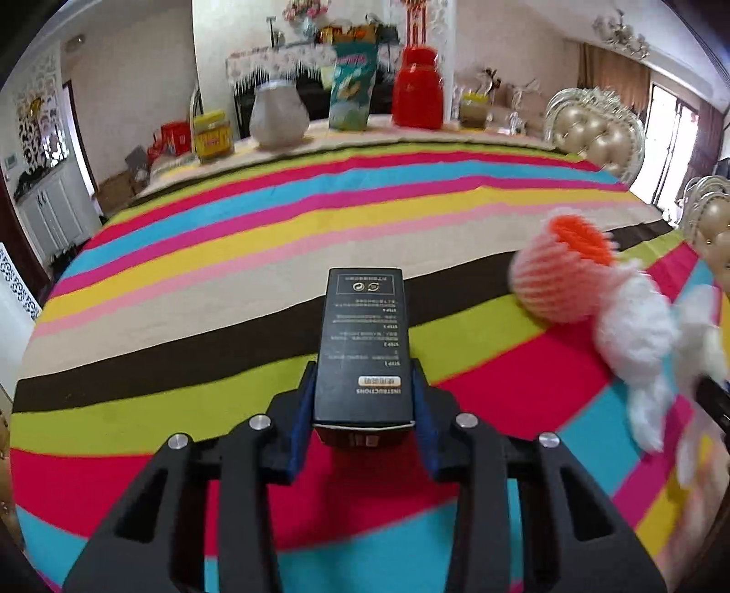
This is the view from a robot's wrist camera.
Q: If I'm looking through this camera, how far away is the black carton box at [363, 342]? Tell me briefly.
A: About 11.3 cm.
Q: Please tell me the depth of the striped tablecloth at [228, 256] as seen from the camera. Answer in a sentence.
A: I'd say 24.7 cm.
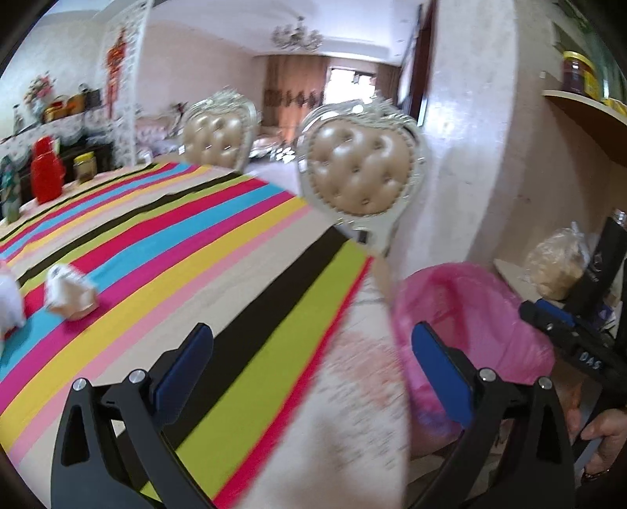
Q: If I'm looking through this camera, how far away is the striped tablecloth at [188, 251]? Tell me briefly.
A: About 32.1 cm.
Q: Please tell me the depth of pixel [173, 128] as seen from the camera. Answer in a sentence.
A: I'd say 273.4 cm.
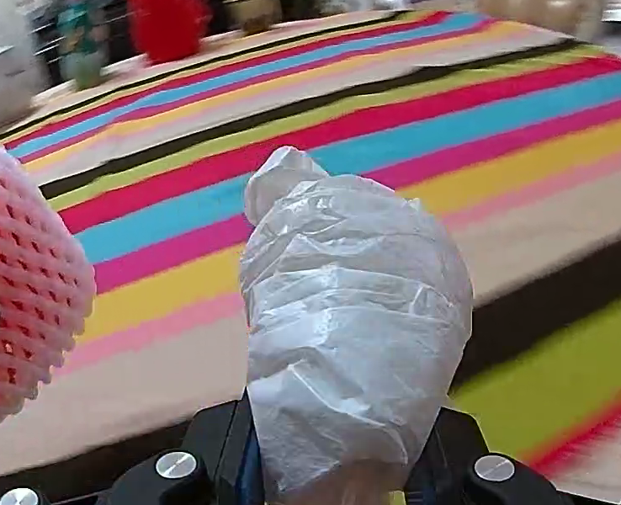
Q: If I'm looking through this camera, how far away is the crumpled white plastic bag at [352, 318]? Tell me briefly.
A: About 9.2 cm.
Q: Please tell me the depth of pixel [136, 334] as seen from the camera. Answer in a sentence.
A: I'd say 28.0 cm.
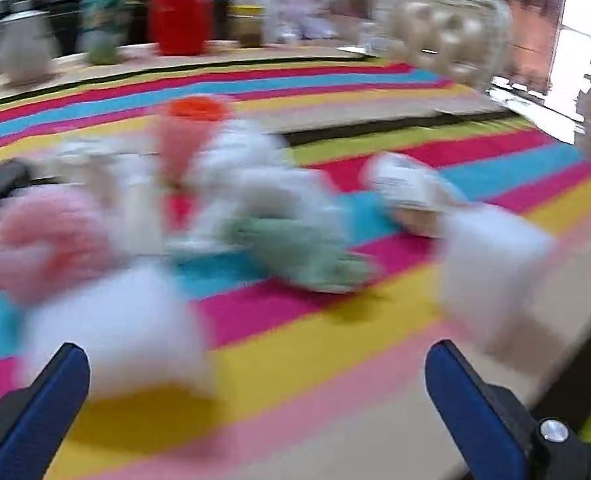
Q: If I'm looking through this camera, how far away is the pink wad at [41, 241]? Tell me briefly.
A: About 19.2 cm.
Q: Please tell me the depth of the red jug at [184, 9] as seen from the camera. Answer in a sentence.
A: I'd say 78.2 cm.
